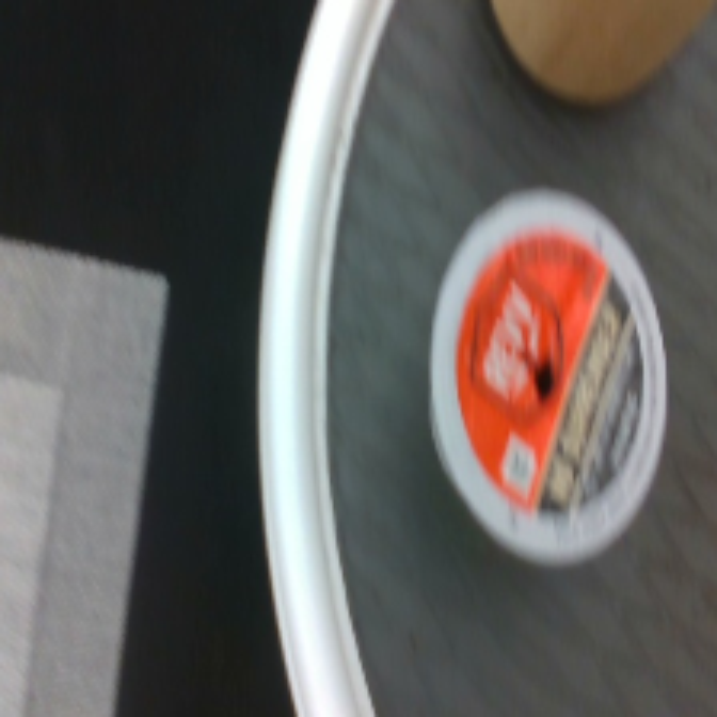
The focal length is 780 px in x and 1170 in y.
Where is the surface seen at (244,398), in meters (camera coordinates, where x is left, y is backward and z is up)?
(0.061, -0.384, -0.013)

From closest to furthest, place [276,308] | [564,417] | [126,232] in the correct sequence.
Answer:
[564,417] < [276,308] < [126,232]

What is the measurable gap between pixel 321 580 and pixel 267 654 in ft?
0.592

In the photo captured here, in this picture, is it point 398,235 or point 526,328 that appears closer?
point 526,328

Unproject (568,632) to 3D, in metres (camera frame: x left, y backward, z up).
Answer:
(-0.052, -0.210, -0.048)

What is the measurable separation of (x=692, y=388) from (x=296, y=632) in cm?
11.7

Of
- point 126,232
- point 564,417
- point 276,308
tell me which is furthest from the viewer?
point 126,232

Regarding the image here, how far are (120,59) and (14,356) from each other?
0.111m

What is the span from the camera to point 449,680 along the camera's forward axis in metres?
0.206

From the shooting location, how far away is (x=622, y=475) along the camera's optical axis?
0.557ft

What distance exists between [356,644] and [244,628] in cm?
18.0

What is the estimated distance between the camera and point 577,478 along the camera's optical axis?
0.554ft

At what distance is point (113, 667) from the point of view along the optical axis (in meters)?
0.368

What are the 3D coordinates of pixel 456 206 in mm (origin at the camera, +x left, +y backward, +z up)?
(-24, -217, 28)

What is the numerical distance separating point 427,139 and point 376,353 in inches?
1.68

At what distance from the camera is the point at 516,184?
0.219 m

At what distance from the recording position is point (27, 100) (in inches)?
15.53

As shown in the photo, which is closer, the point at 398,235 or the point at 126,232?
the point at 398,235

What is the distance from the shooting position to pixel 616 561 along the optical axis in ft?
0.697

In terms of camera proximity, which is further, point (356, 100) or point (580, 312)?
point (356, 100)

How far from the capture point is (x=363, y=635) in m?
0.205

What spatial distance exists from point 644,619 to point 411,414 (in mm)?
72

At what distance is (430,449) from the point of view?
211mm
